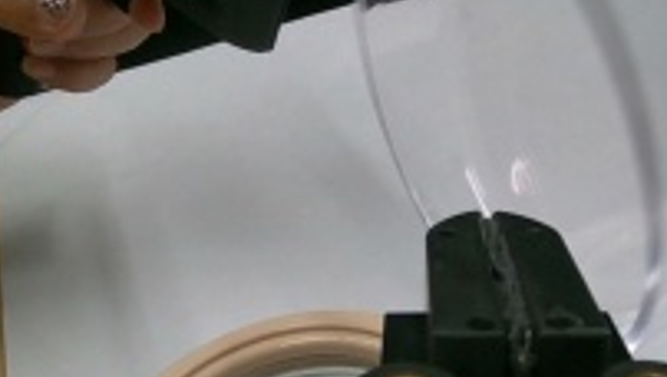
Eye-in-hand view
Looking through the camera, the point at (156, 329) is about 30 cm away.
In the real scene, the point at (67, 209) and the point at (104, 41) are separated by 13 cm, point to point.
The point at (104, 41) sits 27 cm from the camera.
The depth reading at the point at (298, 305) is 29 cm.
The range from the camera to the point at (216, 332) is 29 cm.
